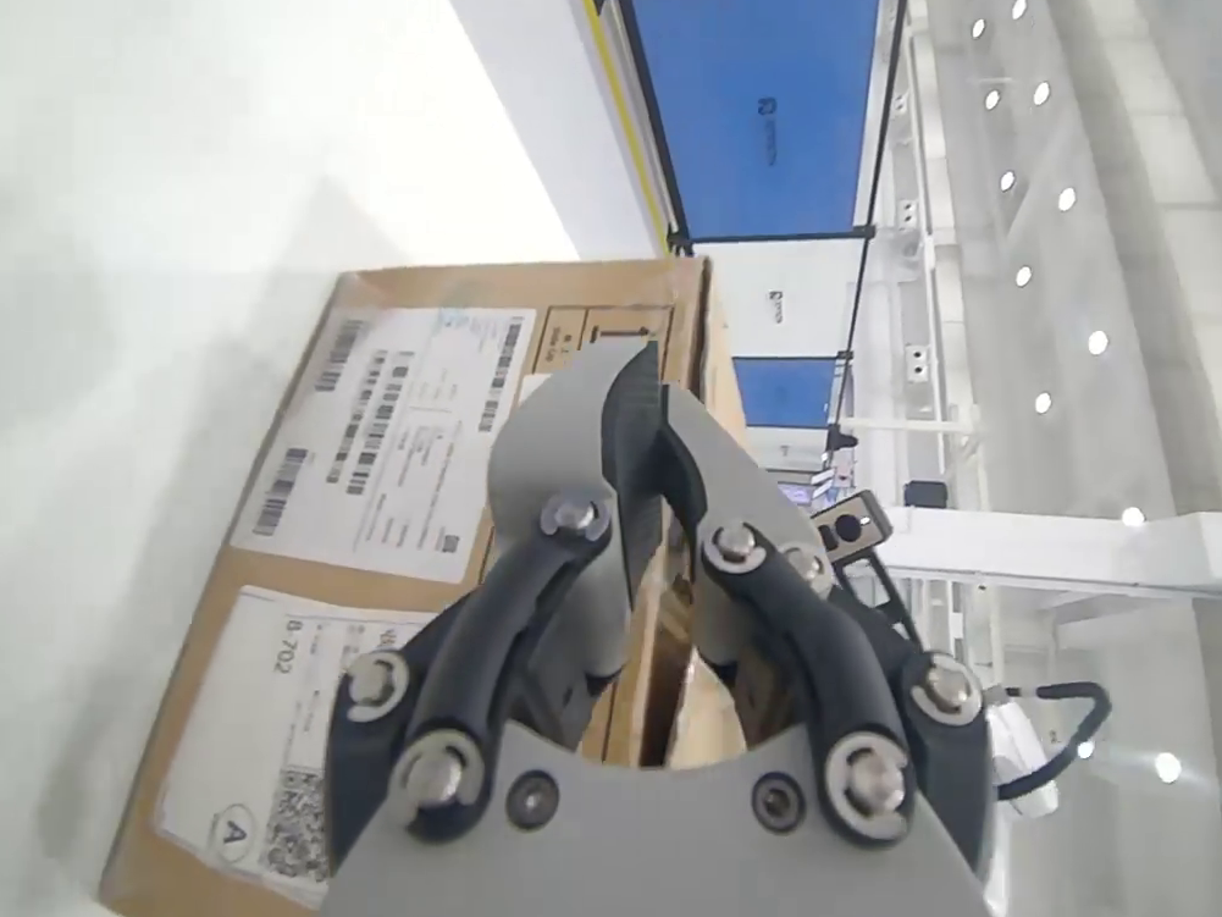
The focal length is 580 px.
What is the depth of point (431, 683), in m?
0.069
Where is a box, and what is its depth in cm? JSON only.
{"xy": [361, 521], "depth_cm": 19.9}
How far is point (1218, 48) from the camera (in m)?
3.936
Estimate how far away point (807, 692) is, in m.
0.070
